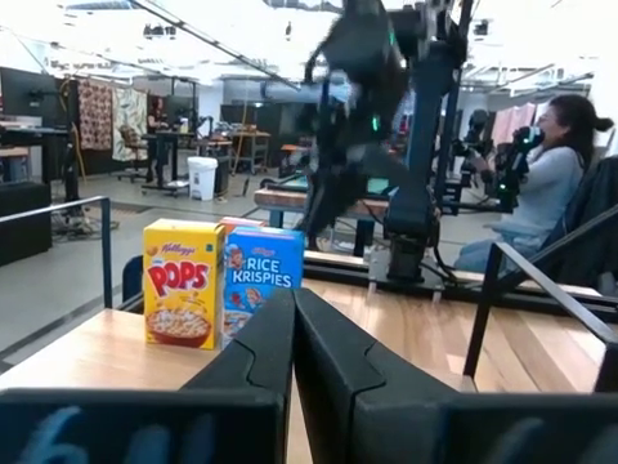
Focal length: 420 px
<question>Would it be wrong to say the yellow cereal box at (182, 242) is in the right half of the picture?</question>
<answer>yes</answer>
<question>Which way, left or right, should the yellow cereal box at (182, 242) be pushed, as seen from the camera, to bring it to the middle of the picture?</question>
<answer>right</answer>
